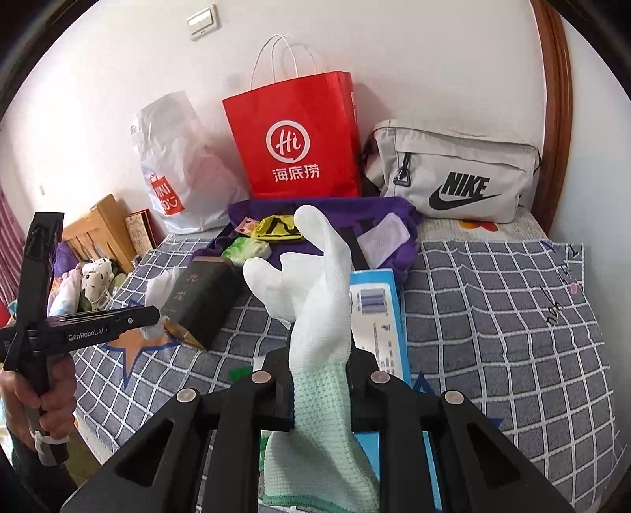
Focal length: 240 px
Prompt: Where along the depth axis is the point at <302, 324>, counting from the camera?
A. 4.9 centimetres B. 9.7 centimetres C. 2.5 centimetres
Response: B. 9.7 centimetres

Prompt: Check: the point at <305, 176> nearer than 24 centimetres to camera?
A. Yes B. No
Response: B. No

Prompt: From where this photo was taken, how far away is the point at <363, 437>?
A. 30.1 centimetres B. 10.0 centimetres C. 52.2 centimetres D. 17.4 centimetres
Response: D. 17.4 centimetres

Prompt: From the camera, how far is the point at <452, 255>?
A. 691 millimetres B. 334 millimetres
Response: B. 334 millimetres

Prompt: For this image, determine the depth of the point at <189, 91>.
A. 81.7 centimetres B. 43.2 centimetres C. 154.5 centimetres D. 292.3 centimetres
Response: B. 43.2 centimetres

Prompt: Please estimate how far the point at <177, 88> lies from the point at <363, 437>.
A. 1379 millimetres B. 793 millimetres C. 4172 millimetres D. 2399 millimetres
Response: B. 793 millimetres

